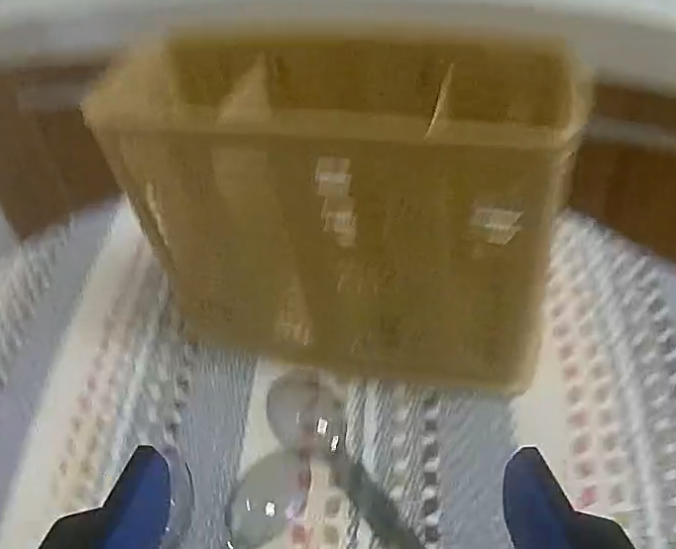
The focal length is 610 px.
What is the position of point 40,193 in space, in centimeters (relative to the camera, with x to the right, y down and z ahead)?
(-35.8, -10.1, 67.1)

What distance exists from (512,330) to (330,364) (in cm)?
9.2

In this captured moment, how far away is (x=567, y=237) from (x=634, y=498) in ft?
0.523

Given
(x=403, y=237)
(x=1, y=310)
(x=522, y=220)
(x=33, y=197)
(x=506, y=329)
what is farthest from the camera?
(x=33, y=197)

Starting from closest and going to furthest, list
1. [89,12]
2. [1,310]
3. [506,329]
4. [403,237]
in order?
[403,237] < [506,329] < [1,310] < [89,12]

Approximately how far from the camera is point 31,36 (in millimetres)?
484

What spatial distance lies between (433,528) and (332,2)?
1.088 feet

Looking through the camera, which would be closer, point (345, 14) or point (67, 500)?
point (67, 500)

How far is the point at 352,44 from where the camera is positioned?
24.2 cm

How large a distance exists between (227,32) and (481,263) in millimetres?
150

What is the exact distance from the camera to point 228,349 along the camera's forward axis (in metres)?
0.313

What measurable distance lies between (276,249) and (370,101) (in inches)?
3.06

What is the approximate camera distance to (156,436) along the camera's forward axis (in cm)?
28.2

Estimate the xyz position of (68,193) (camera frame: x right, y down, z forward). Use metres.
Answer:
(-0.309, -0.096, 0.652)

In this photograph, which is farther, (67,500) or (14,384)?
(14,384)

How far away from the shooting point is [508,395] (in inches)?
10.62

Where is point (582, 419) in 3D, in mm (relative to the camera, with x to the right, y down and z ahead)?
(111, 65, 257)

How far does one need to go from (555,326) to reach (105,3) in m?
0.415

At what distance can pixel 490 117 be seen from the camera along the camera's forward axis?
240mm

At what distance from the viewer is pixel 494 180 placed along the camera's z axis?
18.5cm

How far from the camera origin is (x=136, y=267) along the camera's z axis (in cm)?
37.0

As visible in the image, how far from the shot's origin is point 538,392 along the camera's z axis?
10.63 inches
